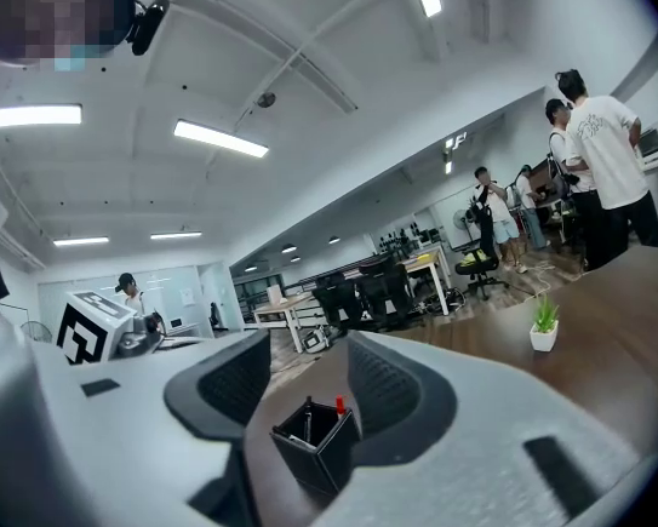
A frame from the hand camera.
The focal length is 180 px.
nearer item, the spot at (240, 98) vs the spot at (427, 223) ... the spot at (240, 98)
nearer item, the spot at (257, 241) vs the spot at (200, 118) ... the spot at (200, 118)
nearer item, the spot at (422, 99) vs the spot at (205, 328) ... the spot at (422, 99)
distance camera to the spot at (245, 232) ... 4.86 m
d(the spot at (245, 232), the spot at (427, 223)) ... 5.03 m
